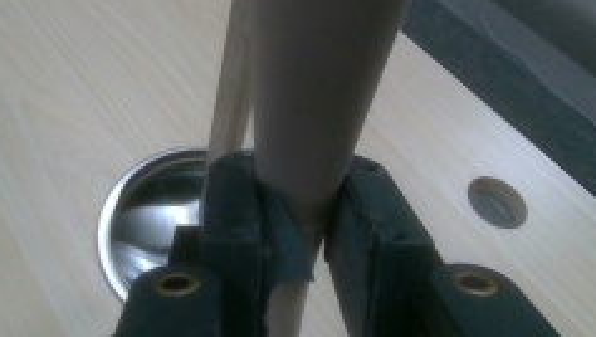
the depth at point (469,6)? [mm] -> Around 1858 mm.
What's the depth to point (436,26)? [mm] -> The camera is 1746 mm from point (436,26).
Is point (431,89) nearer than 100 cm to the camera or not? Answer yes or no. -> Yes.
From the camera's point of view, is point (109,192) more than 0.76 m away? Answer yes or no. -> No.
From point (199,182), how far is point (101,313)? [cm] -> Roughly 11.7 cm.
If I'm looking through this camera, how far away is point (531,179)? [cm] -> I'd say 48.8 cm.
